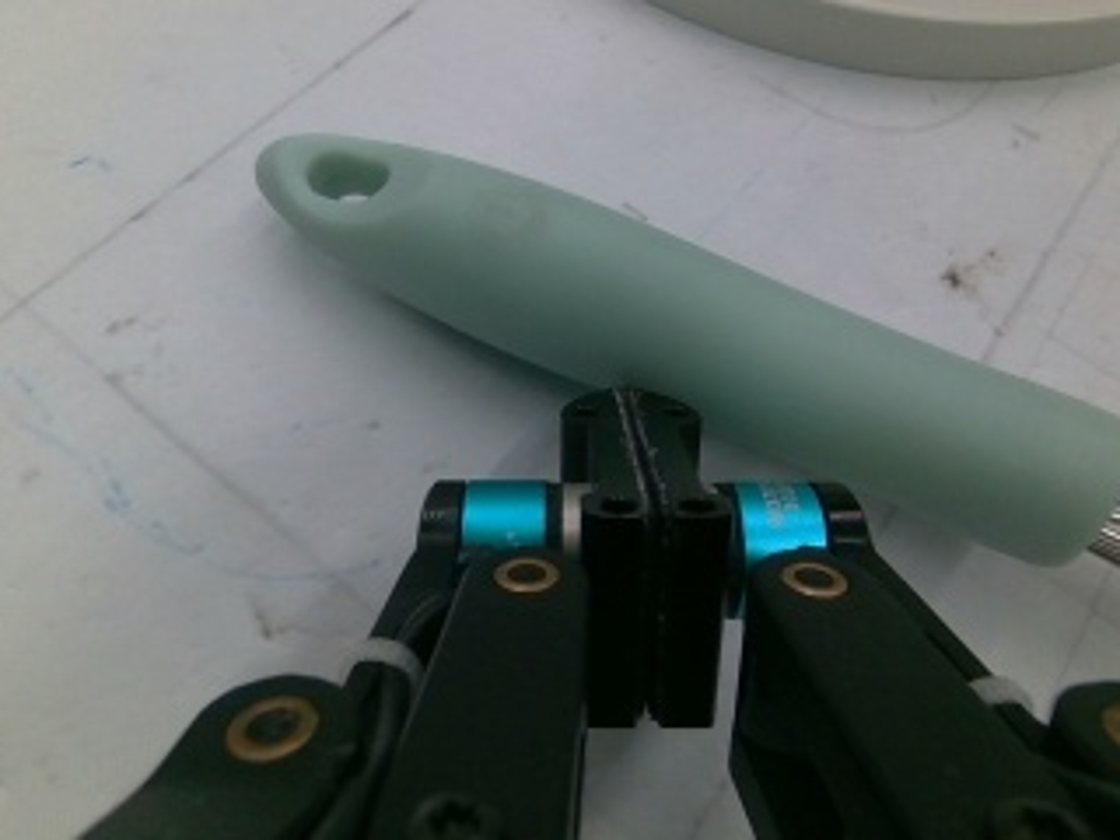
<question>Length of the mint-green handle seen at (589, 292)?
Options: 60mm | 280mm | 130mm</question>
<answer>130mm</answer>
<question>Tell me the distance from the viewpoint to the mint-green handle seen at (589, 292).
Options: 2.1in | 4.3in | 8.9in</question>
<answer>4.3in</answer>
